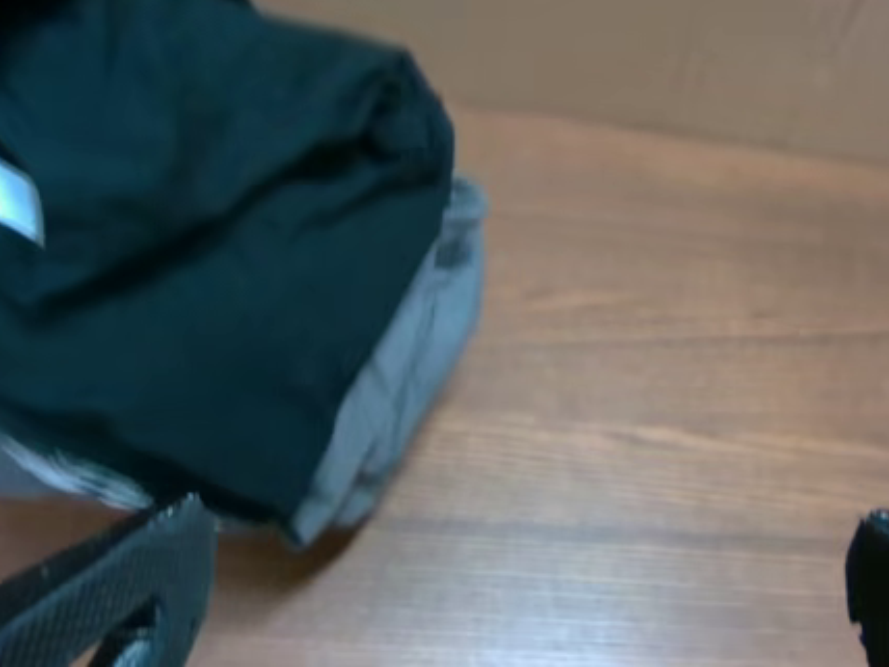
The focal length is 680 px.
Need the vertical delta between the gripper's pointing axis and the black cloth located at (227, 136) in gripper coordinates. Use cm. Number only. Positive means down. -1.2
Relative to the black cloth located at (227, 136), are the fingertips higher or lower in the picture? lower
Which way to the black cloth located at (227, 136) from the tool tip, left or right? left
